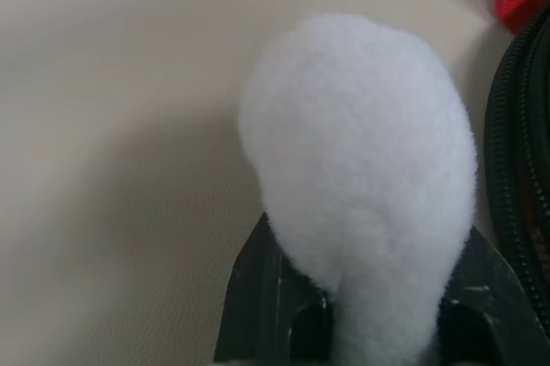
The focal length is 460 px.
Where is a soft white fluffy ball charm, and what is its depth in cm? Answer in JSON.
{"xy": [355, 199], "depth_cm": 5.6}
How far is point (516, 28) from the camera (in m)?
0.145
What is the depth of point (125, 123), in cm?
11.2
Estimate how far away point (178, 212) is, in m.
0.101
